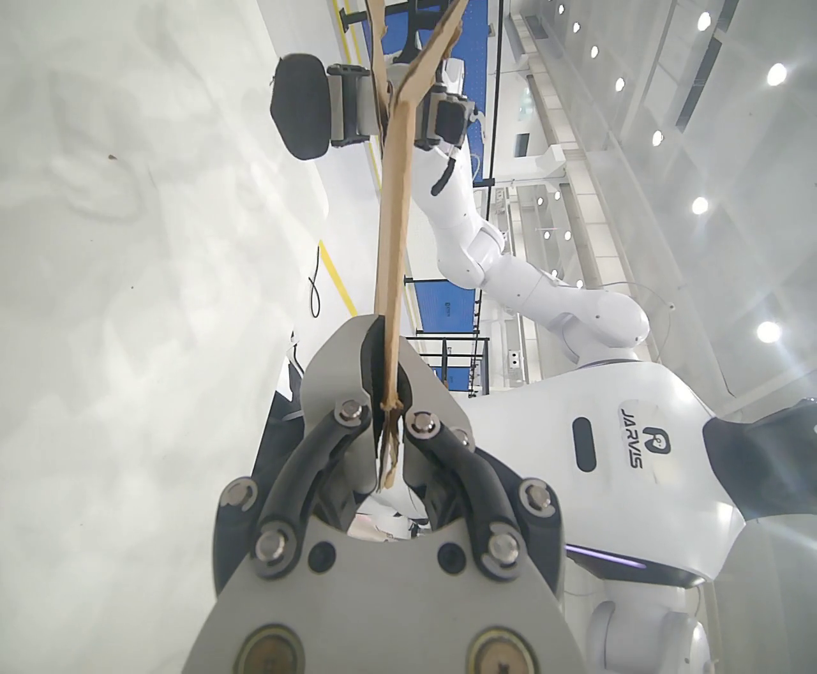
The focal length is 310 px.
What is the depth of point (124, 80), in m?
0.229
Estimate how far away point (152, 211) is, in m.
0.268
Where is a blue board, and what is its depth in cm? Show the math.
Location: (447, 305)
Edge pixels: (419, 306), (474, 307)
Apparent size = √((474 - 419)² + (307 - 306)²) = 55 px
Physical size ≈ 77.3 cm
Depth = focal length × physical size / apparent size = 310 × 77.3 / 55 = 435.7 cm
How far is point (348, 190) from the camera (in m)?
2.367
